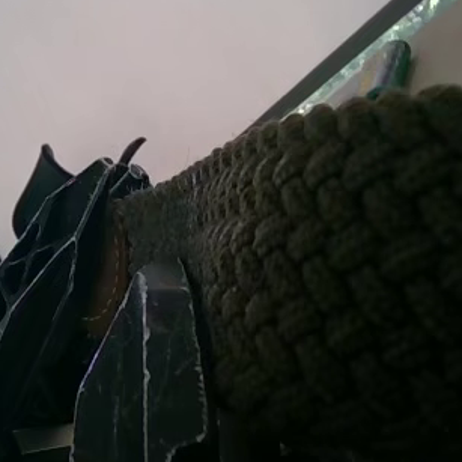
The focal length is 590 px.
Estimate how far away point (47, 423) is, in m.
0.150
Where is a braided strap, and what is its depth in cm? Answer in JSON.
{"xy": [416, 267], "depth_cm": 5.9}
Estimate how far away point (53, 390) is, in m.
0.146
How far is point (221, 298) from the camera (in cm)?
7.3
